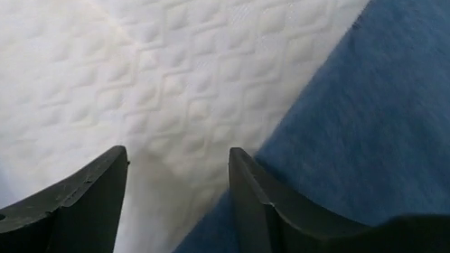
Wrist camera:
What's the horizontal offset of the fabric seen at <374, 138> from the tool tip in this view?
Looks like 7.9 centimeters to the right.
